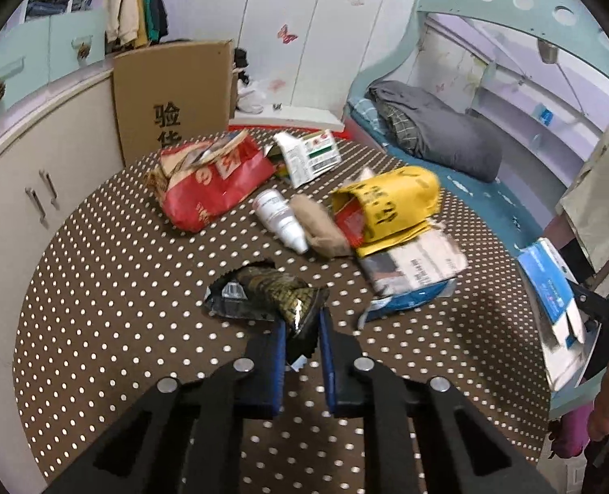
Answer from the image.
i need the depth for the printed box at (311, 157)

Approximately 264 millimeters.

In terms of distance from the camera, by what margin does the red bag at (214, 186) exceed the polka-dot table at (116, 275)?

Approximately 56 millimeters.

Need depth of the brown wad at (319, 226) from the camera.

Approximately 191 millimeters.

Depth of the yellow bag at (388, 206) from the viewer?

Approximately 180 millimeters.

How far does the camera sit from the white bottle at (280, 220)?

Approximately 194 millimeters.

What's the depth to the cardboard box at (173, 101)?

Approximately 696 millimeters.

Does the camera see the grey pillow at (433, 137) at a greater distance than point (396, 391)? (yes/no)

Yes.

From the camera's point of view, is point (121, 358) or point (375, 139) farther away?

Point (375, 139).

